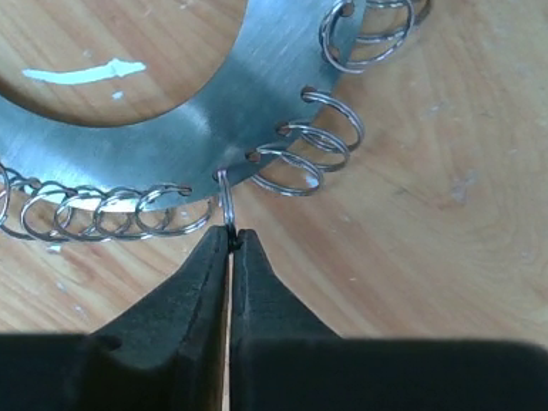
depth excess of the spot at pixel (91, 313) over the spot at pixel (60, 43): 2.0 in
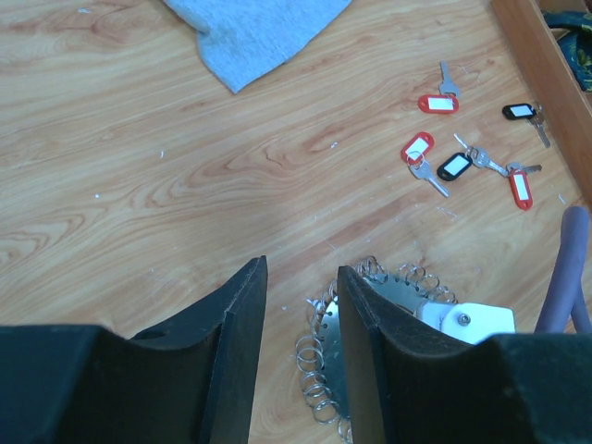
depth excess of the spot at pixel (407, 150) over the spot at pixel (79, 92): 2.7 in
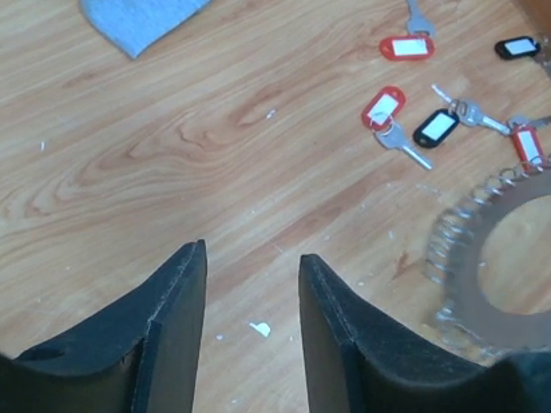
depth excess of the spot at pixel (397, 237) over the spot at pixel (27, 269): 3.0 in
